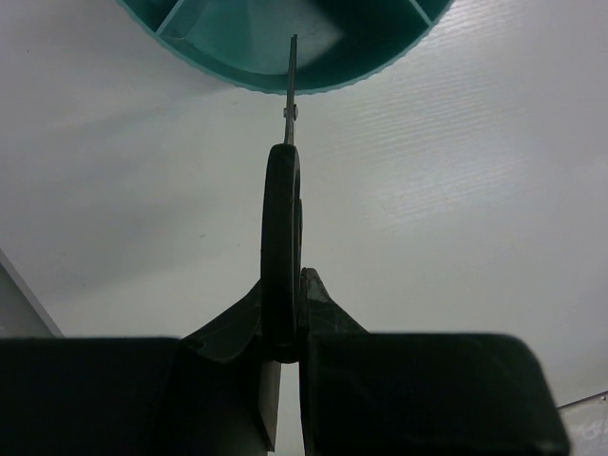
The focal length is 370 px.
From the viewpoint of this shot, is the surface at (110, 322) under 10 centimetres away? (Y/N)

N

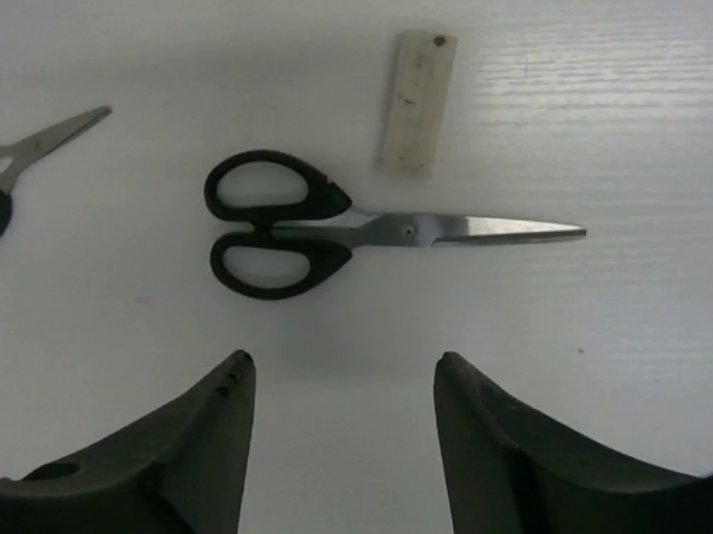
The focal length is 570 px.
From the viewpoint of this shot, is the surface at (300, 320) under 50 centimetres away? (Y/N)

Y

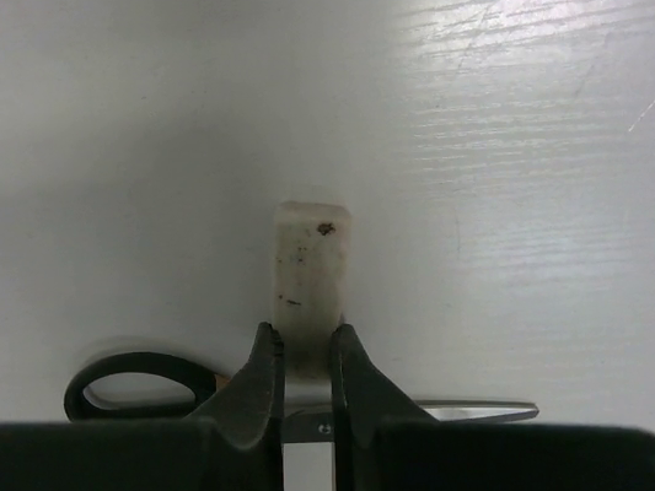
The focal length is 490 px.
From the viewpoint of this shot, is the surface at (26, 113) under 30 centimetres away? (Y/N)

Y

